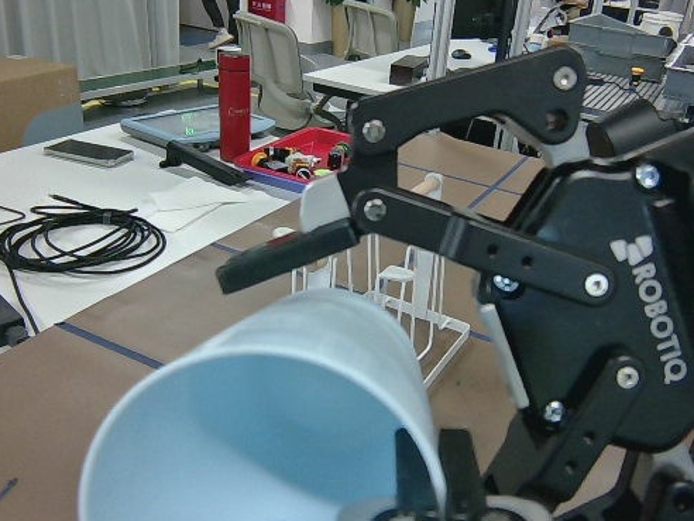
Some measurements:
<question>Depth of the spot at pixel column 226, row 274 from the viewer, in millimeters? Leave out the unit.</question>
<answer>172</answer>
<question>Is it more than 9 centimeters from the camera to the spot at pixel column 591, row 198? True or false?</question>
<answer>True</answer>
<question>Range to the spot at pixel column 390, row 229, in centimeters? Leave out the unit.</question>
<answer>16.3</answer>
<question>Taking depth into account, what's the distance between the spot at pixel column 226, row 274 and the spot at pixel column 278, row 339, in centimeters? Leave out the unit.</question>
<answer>3.1</answer>
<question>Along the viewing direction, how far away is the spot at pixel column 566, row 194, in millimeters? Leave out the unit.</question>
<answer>163</answer>
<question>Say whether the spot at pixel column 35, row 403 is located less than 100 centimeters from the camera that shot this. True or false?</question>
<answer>True</answer>
